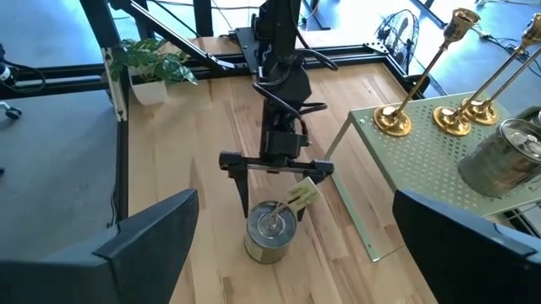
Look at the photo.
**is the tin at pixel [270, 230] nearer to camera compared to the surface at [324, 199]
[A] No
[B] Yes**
[B]

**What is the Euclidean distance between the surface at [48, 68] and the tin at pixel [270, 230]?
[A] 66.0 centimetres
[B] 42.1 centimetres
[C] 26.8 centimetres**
[A]

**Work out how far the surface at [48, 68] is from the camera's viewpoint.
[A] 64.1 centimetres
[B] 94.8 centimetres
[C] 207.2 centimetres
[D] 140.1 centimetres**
[A]

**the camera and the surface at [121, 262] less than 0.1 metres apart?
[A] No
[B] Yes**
[B]

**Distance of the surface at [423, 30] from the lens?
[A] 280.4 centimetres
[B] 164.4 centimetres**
[A]

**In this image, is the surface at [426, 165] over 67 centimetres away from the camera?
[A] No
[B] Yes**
[A]

